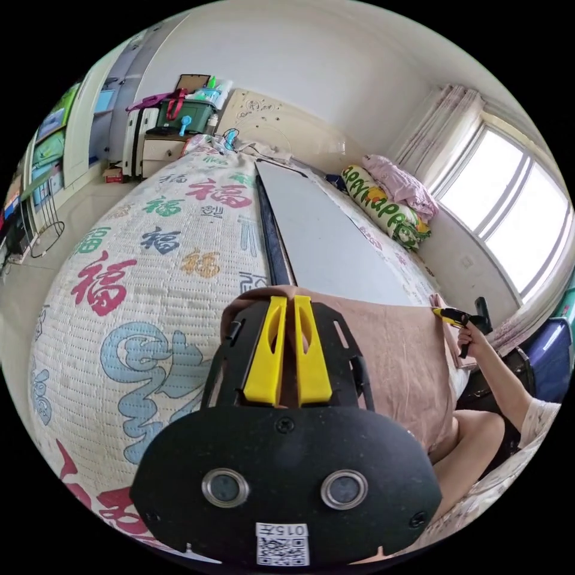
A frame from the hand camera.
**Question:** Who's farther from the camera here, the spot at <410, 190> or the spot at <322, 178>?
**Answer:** The spot at <322, 178>.

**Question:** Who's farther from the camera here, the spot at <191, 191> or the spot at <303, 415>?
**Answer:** The spot at <191, 191>.

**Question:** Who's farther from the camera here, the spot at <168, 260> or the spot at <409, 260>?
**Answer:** The spot at <409, 260>.

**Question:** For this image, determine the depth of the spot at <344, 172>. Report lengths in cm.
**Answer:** 166.3 cm.

